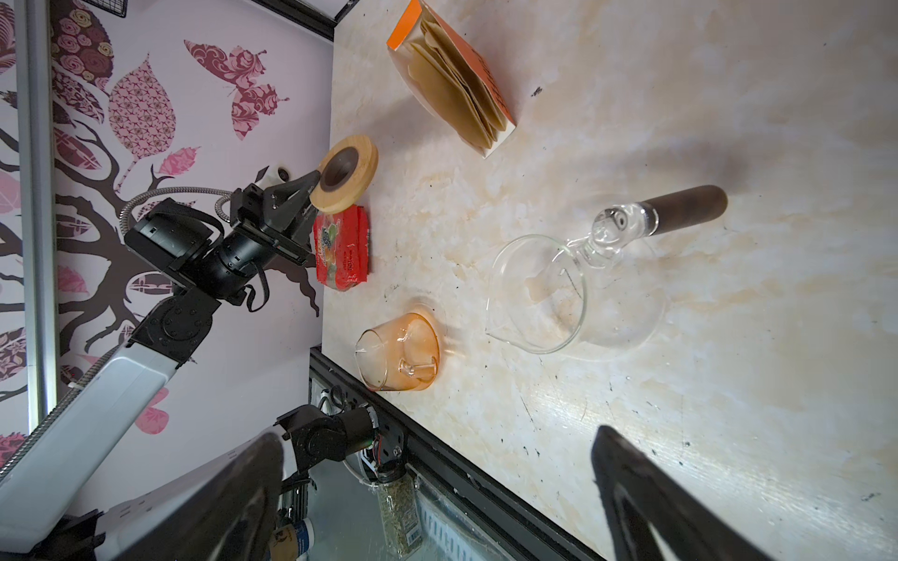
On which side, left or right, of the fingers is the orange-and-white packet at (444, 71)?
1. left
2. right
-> 2.
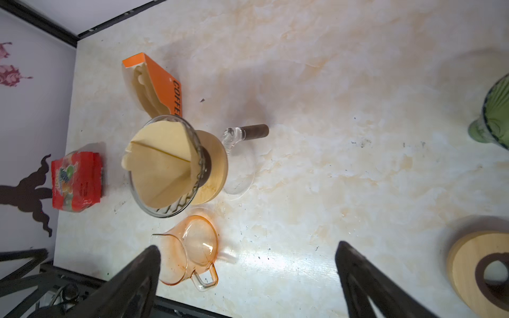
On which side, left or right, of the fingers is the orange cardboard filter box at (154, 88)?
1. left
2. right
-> 1.
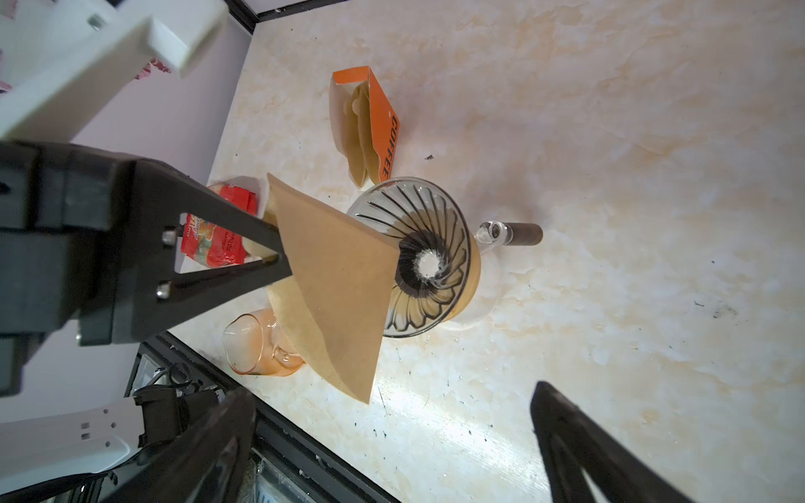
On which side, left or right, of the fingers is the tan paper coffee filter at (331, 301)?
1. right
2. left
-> 2.
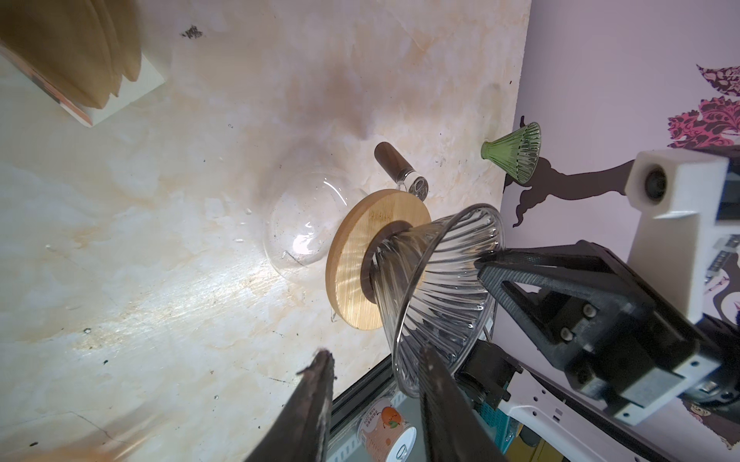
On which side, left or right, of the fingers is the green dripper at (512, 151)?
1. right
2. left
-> 1.
